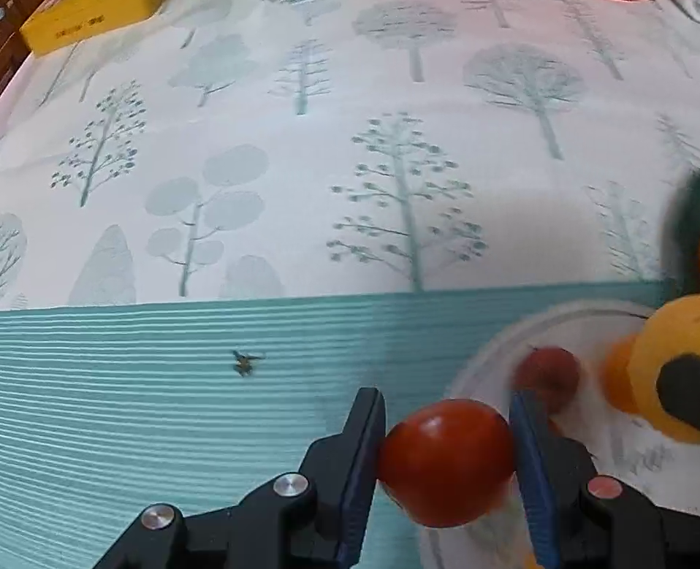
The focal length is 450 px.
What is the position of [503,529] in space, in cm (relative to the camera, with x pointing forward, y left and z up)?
(17.3, -6.4, -11.1)

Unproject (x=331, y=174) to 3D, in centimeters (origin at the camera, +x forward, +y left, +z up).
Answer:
(26.2, 1.2, 6.5)

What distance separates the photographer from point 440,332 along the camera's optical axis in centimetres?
21.6

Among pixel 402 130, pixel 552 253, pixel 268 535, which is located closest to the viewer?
pixel 268 535

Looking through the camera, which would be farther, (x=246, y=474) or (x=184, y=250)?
(x=184, y=250)

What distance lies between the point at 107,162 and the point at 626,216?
356mm

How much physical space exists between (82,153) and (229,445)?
0.830 feet

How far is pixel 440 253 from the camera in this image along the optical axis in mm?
234

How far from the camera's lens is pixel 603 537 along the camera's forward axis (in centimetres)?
6.0

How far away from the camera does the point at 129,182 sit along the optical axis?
277 mm

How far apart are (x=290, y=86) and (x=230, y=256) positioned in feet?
0.45

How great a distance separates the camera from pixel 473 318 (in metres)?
0.22

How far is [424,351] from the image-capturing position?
0.21m

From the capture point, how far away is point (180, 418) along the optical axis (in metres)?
0.21

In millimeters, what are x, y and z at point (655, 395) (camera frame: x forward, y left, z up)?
(105, -87, -33)

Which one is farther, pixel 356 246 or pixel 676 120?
pixel 676 120

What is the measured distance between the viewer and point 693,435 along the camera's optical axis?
0.319 ft

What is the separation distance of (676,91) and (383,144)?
266 mm

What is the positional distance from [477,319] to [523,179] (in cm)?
9.7

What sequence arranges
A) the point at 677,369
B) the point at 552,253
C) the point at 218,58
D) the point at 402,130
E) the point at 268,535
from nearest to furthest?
the point at 268,535, the point at 677,369, the point at 552,253, the point at 402,130, the point at 218,58

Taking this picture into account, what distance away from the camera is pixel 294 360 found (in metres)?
0.22

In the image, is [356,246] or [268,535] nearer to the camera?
[268,535]

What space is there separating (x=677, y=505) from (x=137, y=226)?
34.6cm
